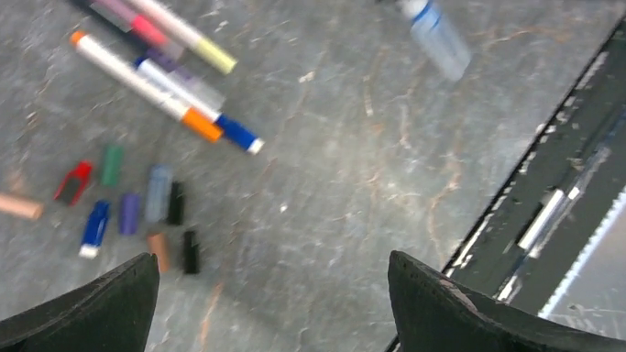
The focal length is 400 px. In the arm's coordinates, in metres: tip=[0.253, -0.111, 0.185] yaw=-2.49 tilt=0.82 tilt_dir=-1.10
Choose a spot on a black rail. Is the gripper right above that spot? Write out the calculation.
Black rail: at (560, 174)
Where the gripper would land: (230, 218)
Gap right in the picture ~ 0.326 m
Gap up in the picture ~ 0.036 m
Picture right, in the arm's axes = (cos(yaw), sin(yaw)) = (cos(-2.49), sin(-2.49)) = (-0.795, -0.606)
Picture up, in the arm's axes = (-sin(yaw), cos(yaw)) = (0.606, -0.795)
Move = gap right * picture right + gap up * picture up = 0.326 * (-0.795, -0.606) + 0.036 * (0.606, -0.795) = (-0.237, -0.226) m
Target = tip + move = (0.253, -0.111) + (-0.237, -0.226) = (0.016, -0.337) m
Length of the move = sqrt((-0.237)**2 + (-0.226)**2) = 0.327 m
Lined up (within 0.02 m)? 0.327 >= 0.02, so no
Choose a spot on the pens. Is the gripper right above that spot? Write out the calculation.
Pens: at (157, 73)
Where the gripper would land: (230, 218)
Gap right in the picture ~ -0.053 m
Gap up in the picture ~ 0.110 m
Picture right, in the arm's axes = (cos(yaw), sin(yaw)) = (cos(-2.49), sin(-2.49)) = (-0.795, -0.606)
Picture up, in the arm's axes = (-sin(yaw), cos(yaw)) = (0.606, -0.795)
Move = gap right * picture right + gap up * picture up = -0.053 * (-0.795, -0.606) + 0.110 * (0.606, -0.795) = (0.109, -0.055) m
Target = tip + move = (0.253, -0.111) + (0.109, -0.055) = (0.362, -0.166) m
Length of the move = sqrt(0.109**2 + (-0.055)**2) = 0.122 m
Lined up (within 0.02 m)? 0.122 >= 0.02, so no
